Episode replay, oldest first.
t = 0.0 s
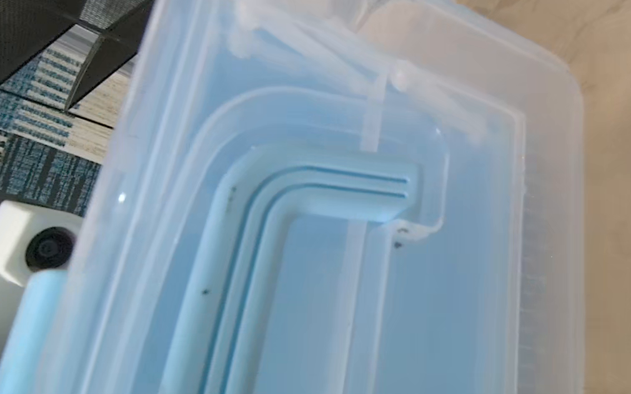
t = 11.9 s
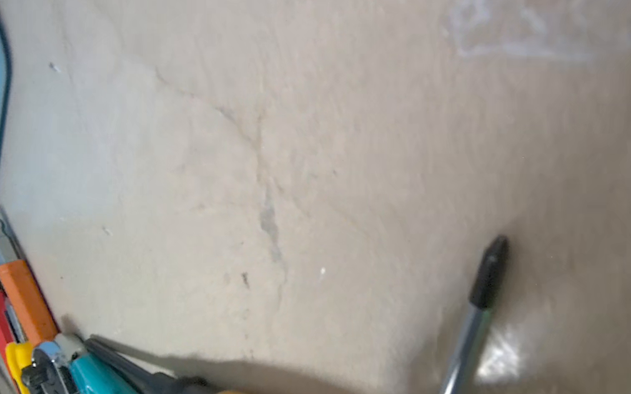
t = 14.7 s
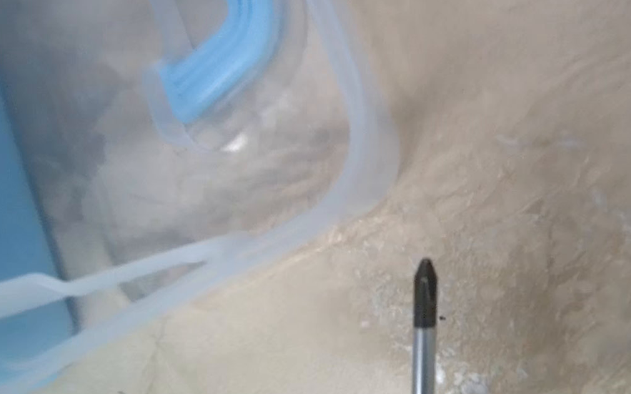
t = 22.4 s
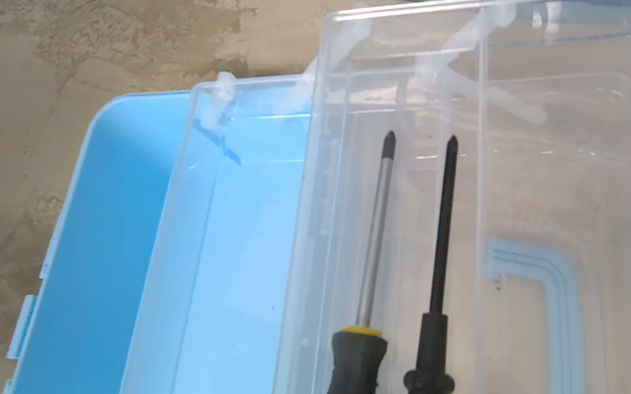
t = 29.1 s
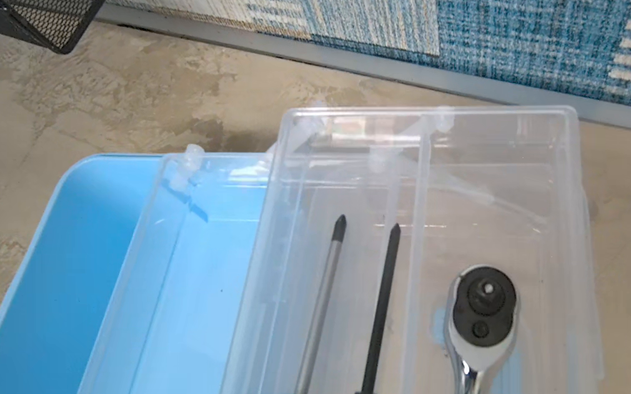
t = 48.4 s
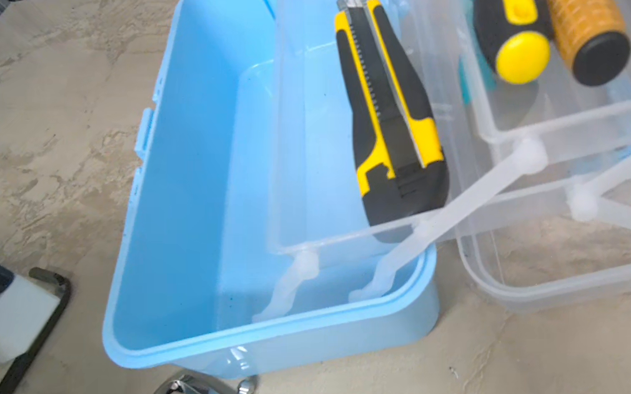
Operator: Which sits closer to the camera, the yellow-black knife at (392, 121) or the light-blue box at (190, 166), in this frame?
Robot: the yellow-black knife
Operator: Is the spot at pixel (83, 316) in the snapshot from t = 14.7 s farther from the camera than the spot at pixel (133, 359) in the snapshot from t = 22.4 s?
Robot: no
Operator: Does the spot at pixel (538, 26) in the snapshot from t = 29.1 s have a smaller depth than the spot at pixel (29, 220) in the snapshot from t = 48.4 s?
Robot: yes
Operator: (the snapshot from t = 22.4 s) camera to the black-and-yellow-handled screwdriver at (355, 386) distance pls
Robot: 12.7 cm
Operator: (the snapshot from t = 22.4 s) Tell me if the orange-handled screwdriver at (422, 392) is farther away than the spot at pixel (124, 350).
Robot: no
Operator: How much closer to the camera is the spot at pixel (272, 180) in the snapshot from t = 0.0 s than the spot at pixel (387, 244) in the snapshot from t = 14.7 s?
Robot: 2.1 cm
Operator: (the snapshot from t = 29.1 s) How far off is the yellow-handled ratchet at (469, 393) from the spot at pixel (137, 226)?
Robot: 27.6 cm
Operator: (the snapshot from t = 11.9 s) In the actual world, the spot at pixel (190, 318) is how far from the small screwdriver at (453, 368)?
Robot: 10.2 cm
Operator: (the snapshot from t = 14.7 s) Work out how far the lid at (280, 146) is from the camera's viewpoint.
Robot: 16.6 cm
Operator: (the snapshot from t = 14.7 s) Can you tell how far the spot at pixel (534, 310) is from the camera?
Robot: 11.7 cm
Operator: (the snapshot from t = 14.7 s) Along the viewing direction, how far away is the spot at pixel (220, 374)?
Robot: 17.5 cm
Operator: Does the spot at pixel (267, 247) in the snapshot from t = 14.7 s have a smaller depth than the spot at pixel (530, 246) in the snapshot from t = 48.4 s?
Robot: yes
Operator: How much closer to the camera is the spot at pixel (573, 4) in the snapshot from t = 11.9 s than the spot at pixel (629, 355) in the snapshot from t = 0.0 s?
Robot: 7.7 cm
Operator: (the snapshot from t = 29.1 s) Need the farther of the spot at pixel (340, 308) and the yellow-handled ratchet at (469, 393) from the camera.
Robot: the spot at pixel (340, 308)
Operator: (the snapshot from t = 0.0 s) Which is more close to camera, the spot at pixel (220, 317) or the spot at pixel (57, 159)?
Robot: the spot at pixel (220, 317)
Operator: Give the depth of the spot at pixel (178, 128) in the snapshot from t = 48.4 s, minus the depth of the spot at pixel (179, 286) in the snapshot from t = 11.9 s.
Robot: 15.0 cm
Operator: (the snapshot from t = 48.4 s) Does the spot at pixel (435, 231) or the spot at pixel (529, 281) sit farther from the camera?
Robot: the spot at pixel (529, 281)
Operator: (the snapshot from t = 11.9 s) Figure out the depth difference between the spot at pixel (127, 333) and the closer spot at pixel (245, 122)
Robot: 7.9 cm
